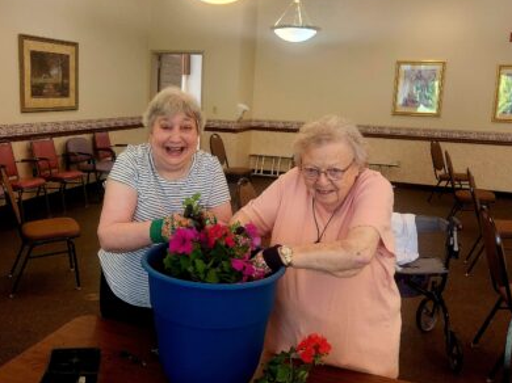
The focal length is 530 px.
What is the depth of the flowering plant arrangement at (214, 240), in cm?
106.5
